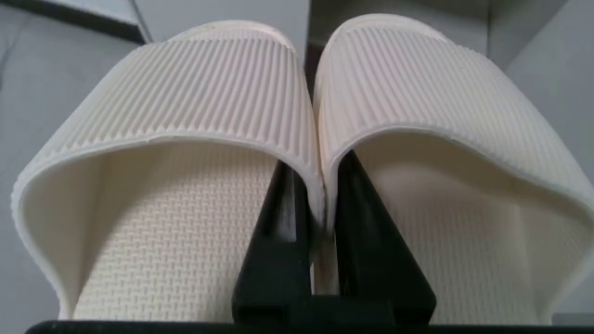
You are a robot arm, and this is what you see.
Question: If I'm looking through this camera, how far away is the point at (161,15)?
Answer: The depth is 0.339 meters.

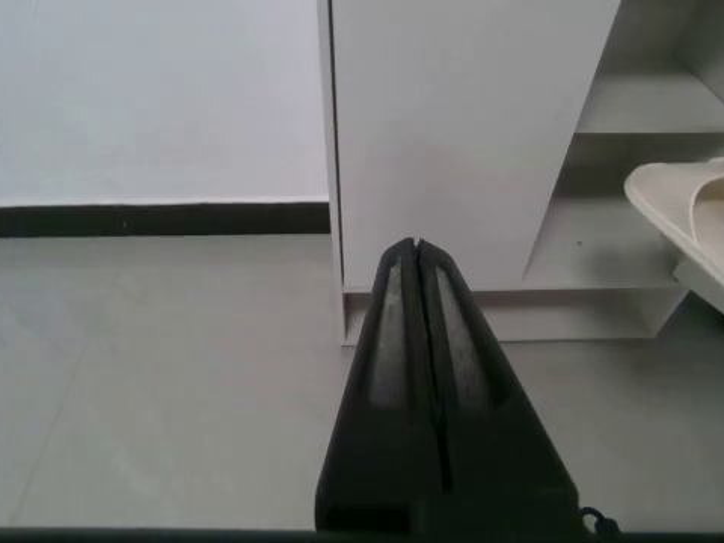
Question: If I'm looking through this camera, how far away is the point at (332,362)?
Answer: The depth is 0.719 meters.

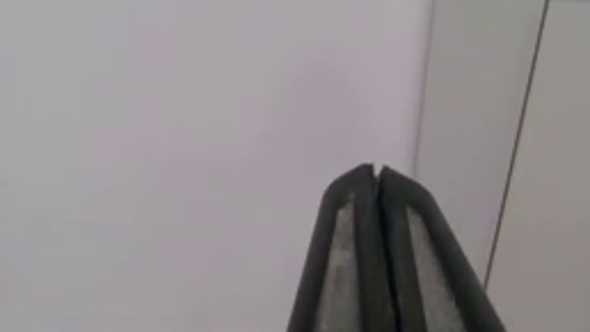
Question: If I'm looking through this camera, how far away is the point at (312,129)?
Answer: The depth is 0.773 meters.

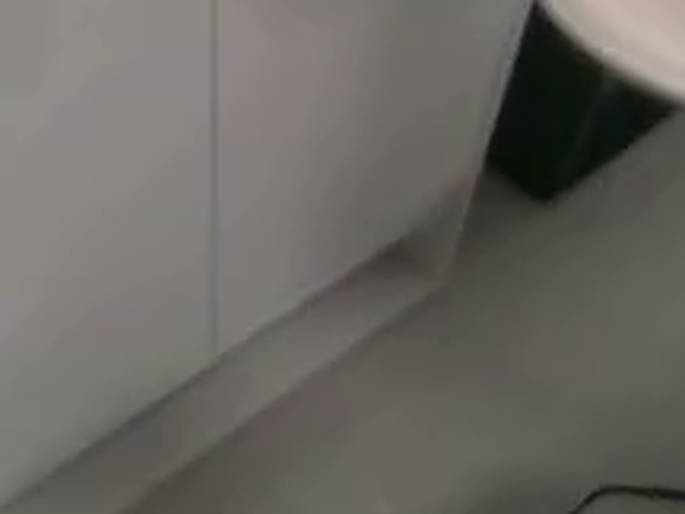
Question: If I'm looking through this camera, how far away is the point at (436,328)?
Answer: The depth is 0.891 meters.

